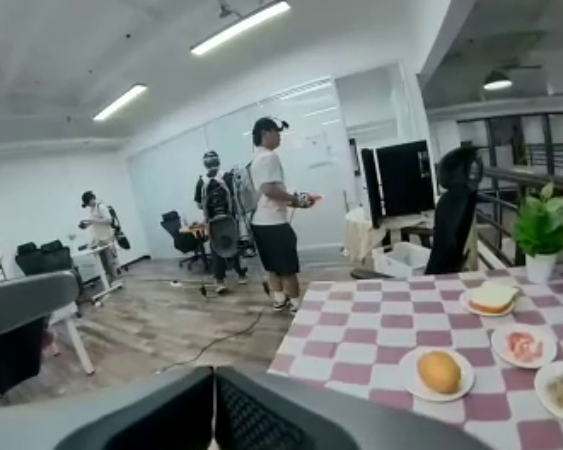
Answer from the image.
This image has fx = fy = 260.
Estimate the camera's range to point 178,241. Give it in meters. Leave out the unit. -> 4.23
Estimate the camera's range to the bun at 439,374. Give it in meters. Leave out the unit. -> 0.41
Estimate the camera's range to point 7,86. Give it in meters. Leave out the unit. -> 2.39
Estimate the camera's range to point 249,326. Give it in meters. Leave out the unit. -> 2.17
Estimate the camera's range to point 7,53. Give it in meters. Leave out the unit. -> 1.89
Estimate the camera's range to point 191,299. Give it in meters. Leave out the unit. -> 2.90
